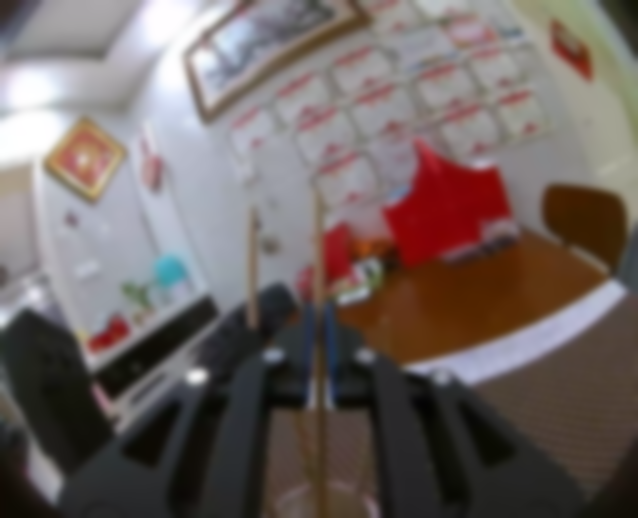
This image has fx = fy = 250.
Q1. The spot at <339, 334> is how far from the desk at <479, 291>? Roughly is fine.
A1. Around 0.48 m, point to point.

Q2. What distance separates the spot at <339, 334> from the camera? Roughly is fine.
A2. 0.09 m from the camera.

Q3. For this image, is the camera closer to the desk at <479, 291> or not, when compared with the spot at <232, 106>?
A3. yes

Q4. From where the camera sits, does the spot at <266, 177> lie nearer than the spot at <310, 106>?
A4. no

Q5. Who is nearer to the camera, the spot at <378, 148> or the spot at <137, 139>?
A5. The spot at <378, 148>, it seems.

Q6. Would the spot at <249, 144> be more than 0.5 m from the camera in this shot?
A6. yes

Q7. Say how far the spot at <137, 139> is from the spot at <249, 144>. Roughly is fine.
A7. Roughly 1.00 m.

